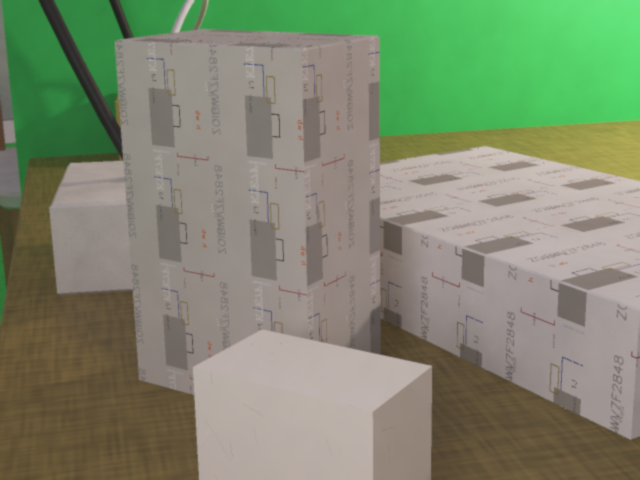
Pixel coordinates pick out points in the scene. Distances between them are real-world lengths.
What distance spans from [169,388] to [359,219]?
12.1 cm

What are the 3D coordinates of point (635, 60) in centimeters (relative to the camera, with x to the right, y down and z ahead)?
(34.2, -19.5, 113.6)

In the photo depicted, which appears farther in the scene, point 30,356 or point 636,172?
point 636,172

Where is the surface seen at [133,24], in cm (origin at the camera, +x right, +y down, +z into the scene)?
(-17.9, -20.7, 100.6)

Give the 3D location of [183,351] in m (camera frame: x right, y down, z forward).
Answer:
(-0.062, 0.051, 0.476)

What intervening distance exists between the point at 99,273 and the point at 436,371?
0.223 m

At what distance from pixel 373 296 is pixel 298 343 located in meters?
0.097

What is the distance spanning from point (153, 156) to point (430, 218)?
16.3 centimetres

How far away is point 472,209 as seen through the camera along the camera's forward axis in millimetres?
568

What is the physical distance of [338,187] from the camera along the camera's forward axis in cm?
43.8

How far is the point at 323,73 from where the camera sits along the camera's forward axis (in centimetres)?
41.6

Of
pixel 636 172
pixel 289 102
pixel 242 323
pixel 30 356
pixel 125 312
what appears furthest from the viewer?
pixel 636 172

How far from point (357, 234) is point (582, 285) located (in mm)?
98

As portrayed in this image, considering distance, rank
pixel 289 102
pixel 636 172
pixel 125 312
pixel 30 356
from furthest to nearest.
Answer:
1. pixel 636 172
2. pixel 125 312
3. pixel 30 356
4. pixel 289 102

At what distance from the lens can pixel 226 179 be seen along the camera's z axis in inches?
17.20

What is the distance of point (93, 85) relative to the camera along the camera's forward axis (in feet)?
2.137

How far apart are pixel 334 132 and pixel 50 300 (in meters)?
0.257

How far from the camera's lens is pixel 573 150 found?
39.48 inches

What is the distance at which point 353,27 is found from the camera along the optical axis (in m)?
1.056

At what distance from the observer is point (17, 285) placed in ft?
2.098

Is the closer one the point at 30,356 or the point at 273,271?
the point at 273,271

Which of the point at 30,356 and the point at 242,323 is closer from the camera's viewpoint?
the point at 242,323

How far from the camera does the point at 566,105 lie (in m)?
1.132
